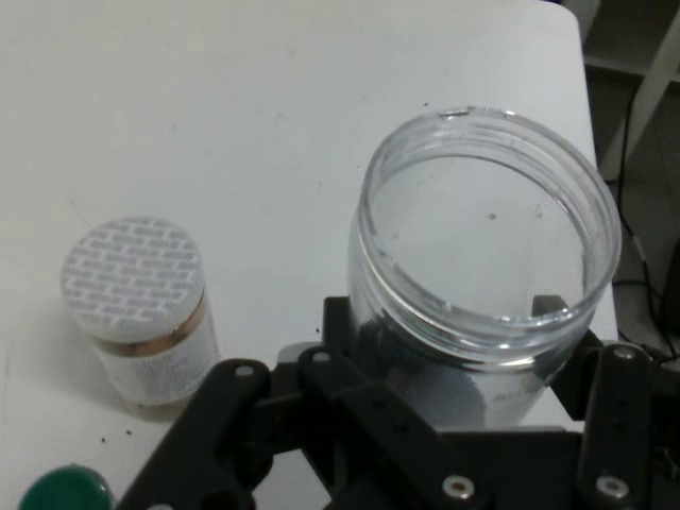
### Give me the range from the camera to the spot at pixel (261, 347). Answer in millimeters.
414

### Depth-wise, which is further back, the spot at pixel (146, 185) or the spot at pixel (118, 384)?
spot at pixel (146, 185)

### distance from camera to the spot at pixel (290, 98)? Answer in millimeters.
552

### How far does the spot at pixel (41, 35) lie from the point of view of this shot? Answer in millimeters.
579

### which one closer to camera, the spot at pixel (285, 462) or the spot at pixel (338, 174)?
spot at pixel (285, 462)

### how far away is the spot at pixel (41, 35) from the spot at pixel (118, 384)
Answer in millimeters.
384

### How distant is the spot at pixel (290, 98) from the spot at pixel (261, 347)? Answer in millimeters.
238

